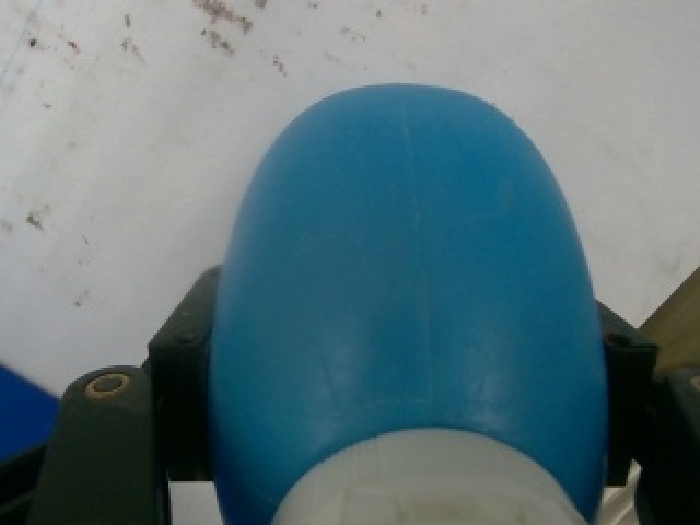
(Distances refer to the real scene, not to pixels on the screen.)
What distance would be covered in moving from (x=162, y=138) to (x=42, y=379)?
13.6 centimetres

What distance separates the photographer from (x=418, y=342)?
0.226ft

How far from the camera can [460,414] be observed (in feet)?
0.210

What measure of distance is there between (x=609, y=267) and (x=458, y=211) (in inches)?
6.74

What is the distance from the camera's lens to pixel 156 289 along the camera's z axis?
0.220 m

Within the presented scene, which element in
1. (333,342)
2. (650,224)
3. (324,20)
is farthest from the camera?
(650,224)

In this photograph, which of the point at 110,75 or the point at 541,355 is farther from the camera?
the point at 110,75

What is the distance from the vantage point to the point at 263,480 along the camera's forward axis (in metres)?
0.065

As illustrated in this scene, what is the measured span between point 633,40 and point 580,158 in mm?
50

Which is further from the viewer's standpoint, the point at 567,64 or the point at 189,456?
the point at 567,64

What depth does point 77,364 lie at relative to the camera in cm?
22.8

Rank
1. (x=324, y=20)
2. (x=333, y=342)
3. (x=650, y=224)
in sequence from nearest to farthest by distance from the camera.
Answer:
(x=333, y=342) < (x=324, y=20) < (x=650, y=224)

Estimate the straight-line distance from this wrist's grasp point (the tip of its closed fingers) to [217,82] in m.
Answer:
0.133

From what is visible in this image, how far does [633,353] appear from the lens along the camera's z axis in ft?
0.269

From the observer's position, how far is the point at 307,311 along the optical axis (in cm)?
7.2

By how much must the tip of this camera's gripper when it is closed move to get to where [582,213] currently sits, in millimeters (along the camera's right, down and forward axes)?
(98, -30, 101)

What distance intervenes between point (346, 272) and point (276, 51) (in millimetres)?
153

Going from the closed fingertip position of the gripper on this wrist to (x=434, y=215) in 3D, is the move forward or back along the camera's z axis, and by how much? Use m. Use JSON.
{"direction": "back", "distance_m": 0.033}

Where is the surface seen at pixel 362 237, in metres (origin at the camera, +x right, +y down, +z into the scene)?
(0.002, -0.004, 0.078)

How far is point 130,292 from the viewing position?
0.722ft

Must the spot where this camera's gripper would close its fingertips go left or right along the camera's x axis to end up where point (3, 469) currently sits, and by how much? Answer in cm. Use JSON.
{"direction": "left", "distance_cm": 5.6}

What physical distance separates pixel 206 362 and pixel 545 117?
0.182 m

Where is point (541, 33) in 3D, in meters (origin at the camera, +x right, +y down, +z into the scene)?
(0.078, -0.093, 0.196)

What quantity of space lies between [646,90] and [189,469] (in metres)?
0.222

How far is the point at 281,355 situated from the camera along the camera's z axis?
70 mm

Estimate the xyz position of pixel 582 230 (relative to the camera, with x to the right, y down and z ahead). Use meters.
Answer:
(0.104, -0.014, 0.216)
